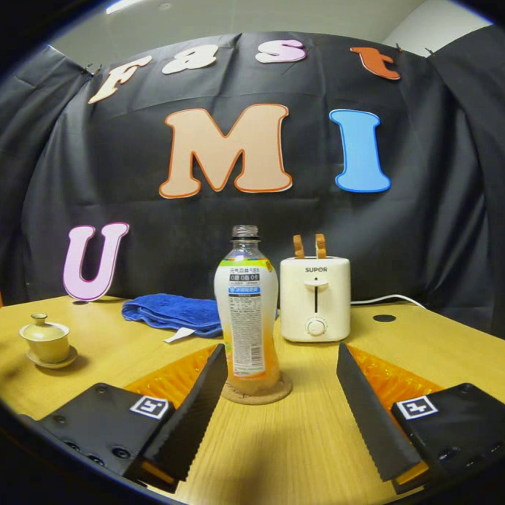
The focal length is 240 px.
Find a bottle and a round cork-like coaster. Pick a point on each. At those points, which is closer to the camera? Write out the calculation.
Bottle: pixel (246, 276), depth ≈ 21.8 cm
Round cork-like coaster: pixel (278, 390), depth ≈ 24.3 cm
Depths: 21.8 < 24.3
Answer: bottle
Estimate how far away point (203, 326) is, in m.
0.453
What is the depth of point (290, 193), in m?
0.640
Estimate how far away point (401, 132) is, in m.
0.617
